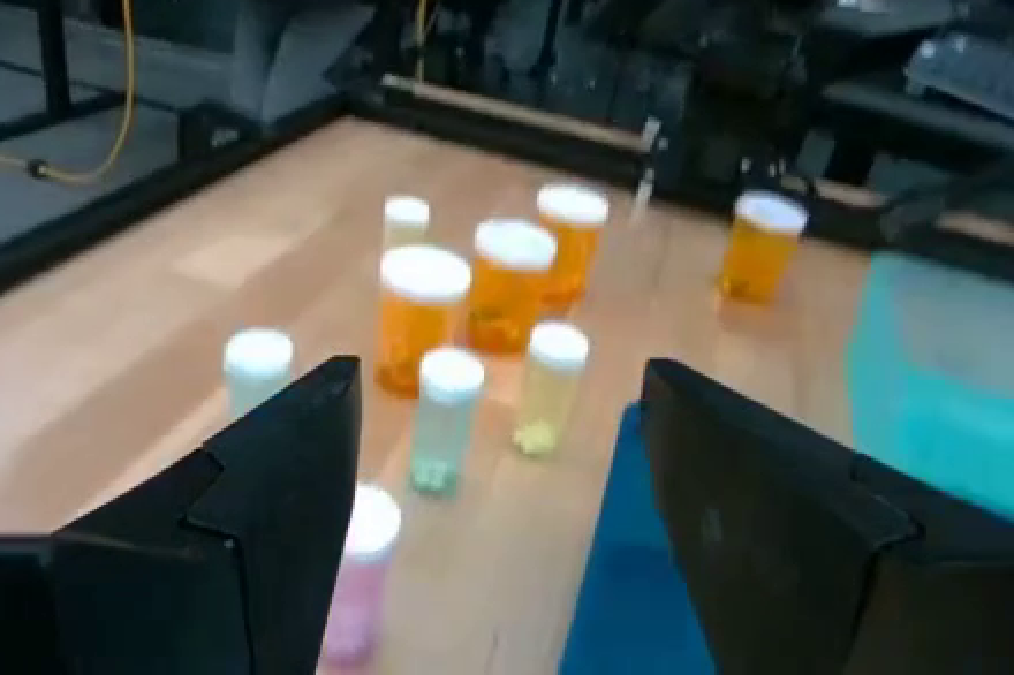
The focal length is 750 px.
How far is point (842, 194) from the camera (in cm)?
72.8
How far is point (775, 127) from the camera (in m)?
0.641
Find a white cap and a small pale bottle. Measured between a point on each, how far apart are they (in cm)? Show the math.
White cap: at (420, 270), depth ≈ 36.0 cm
Small pale bottle: at (558, 349), depth ≈ 32.3 cm
Offset across the image ≈ 6.9 cm
Depth offset = 36.0 − 32.3 = 3.7 cm
Distance = √(offset across the image² + depth offset²) = √(6.9² + 3.7²) = 7.8 cm
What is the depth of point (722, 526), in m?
0.080
